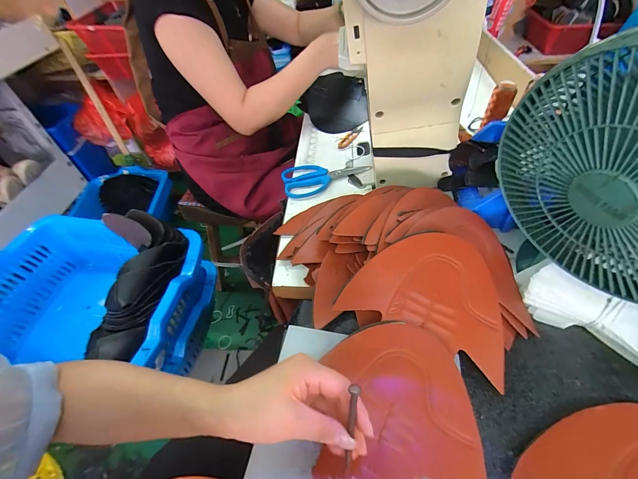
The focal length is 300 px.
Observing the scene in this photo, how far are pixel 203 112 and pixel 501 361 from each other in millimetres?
770

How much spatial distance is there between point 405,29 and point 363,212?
0.716ft

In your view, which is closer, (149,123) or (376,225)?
(376,225)

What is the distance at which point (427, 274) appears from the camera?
0.37m

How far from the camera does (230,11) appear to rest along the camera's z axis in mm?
734

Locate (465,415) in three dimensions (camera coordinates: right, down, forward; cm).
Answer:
(14.4, 17.3, 29.2)

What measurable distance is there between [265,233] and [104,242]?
573mm

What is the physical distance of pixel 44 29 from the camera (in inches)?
50.71

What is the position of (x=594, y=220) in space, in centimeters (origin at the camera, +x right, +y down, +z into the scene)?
(25.1, -1.8, 27.1)

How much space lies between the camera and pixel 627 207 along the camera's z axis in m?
0.24

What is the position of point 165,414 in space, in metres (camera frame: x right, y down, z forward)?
(-0.133, 0.152, 0.259)

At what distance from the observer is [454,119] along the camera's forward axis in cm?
44.7

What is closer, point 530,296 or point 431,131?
point 530,296

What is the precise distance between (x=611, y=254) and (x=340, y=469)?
322mm

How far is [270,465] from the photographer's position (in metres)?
0.28

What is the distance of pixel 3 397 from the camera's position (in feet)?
0.81

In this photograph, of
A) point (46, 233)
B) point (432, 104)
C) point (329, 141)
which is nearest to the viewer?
point (432, 104)

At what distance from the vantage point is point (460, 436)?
0.28 metres

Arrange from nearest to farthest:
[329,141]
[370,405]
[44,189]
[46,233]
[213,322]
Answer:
[370,405] < [329,141] < [46,233] < [213,322] < [44,189]

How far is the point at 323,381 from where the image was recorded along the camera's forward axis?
24.6 cm

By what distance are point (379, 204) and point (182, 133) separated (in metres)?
0.60

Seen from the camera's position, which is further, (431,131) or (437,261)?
(431,131)

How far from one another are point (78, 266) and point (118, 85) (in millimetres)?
1038
